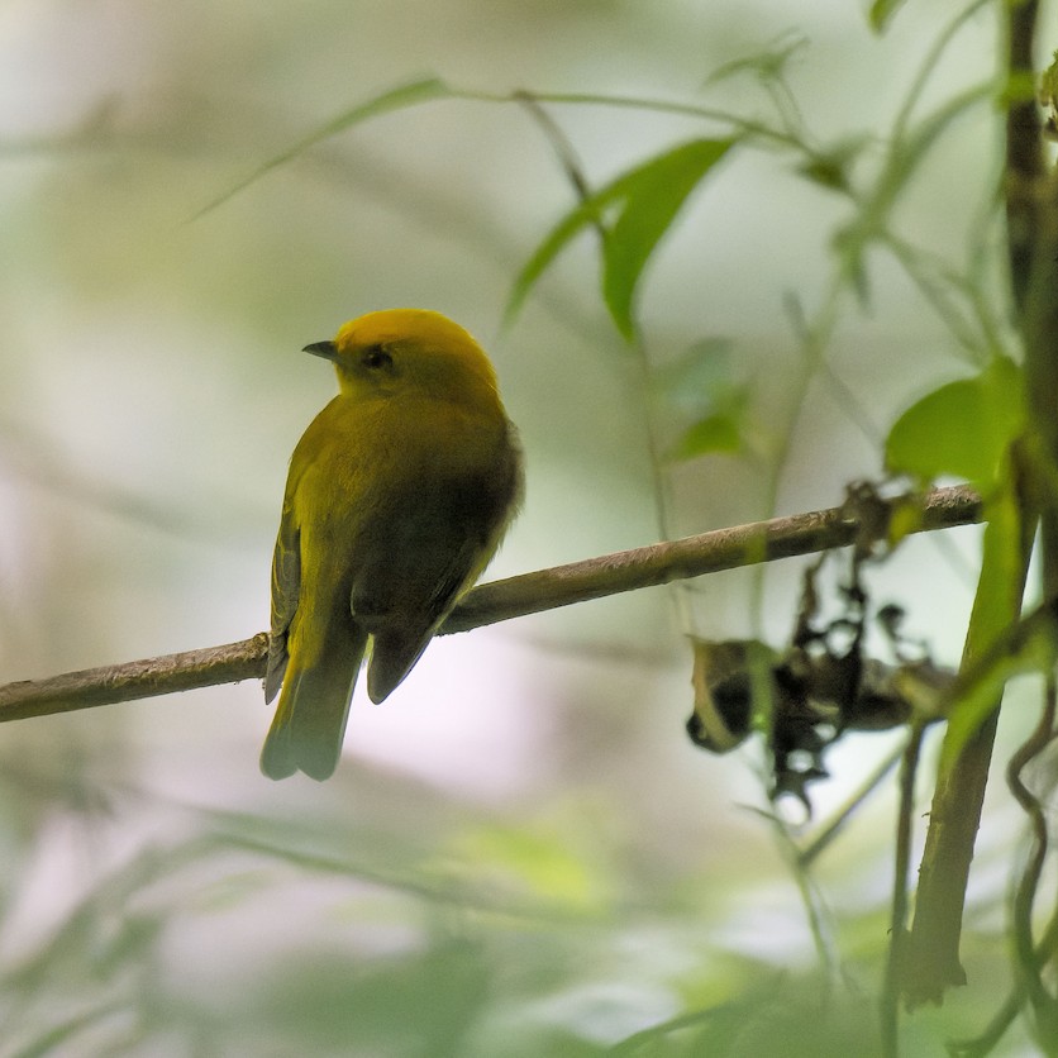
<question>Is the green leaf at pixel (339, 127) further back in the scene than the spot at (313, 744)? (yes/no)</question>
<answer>no</answer>
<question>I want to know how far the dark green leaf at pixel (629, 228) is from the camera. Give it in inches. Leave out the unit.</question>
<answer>14.9</answer>
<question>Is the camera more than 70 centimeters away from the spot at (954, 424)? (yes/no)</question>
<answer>no</answer>
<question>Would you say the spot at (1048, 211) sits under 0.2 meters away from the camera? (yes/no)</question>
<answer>no</answer>
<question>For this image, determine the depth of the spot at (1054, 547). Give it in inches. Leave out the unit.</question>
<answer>14.3</answer>
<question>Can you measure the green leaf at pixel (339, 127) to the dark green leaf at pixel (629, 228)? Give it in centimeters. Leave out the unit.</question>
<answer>6.6</answer>
